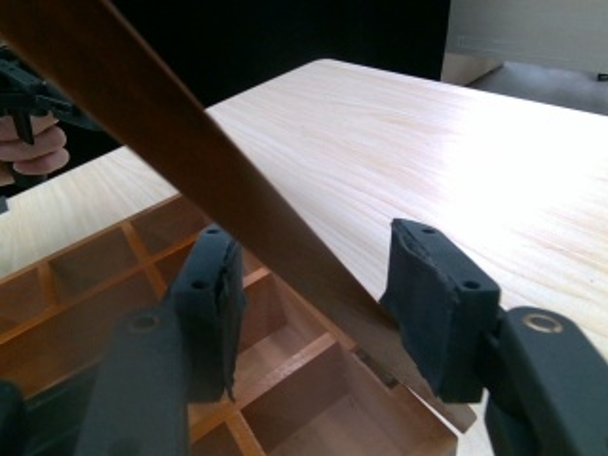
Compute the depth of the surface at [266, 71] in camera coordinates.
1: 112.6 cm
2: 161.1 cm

1

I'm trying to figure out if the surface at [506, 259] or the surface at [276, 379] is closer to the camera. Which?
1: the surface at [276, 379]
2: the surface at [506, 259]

1

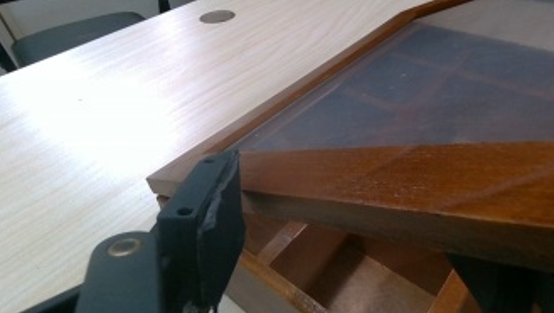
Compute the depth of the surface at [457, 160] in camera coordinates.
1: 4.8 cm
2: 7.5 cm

2

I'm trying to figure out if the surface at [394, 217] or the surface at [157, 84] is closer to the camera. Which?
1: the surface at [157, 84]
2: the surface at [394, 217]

2

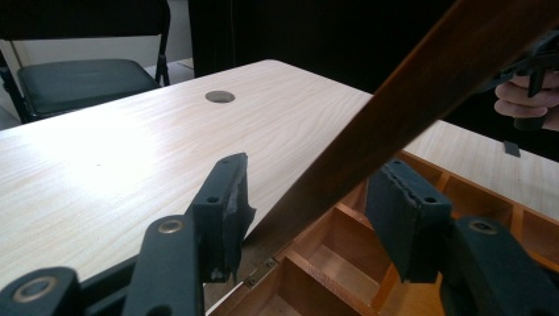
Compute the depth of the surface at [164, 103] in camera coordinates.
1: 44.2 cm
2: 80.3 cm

1

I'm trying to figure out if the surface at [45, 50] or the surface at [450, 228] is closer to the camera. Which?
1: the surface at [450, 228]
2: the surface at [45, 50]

1

